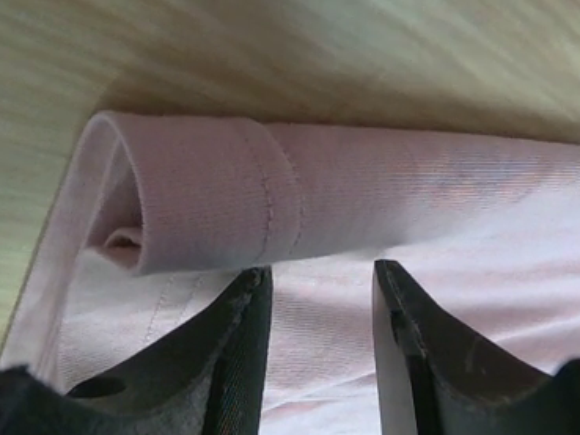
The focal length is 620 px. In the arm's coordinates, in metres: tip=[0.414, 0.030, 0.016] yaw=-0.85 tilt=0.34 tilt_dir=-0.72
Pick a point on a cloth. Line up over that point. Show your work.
Cloth: at (568, 252)
Spot straight below the gripper: (323, 264)
Offset right in the picture ≈ 0.076 m
Offset up in the picture ≈ -0.027 m
Picture right, in the arm's axes = (cos(yaw), sin(yaw)) = (cos(-0.85), sin(-0.85)) = (0.660, -0.751)
Picture up, in the arm's axes = (-sin(yaw), cos(yaw)) = (0.751, 0.660)
Move = offset right × picture right + offset up × picture up = 0.076 × (0.660, -0.751) + (-0.027) × (0.751, 0.660) = (0.030, -0.075) m
New position = tip + move = (0.414, 0.030) + (0.030, -0.075) = (0.444, -0.045) m
Distance to move = √(0.030² + (-0.075)²) = 0.081 m
Lined up before the move (within 0.02 m)? 0.081 ≥ 0.02, so no
